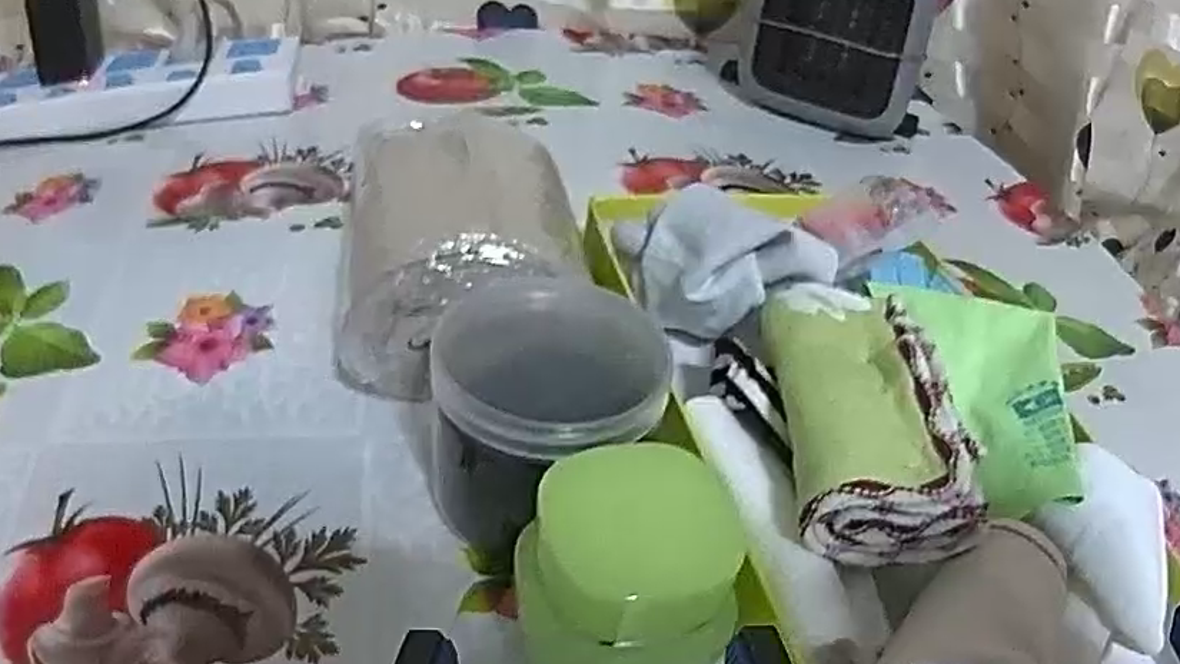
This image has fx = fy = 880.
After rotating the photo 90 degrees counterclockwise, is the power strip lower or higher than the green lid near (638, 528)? Lower.
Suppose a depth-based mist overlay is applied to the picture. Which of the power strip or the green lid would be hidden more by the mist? The power strip.
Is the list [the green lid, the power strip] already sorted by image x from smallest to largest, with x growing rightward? No.
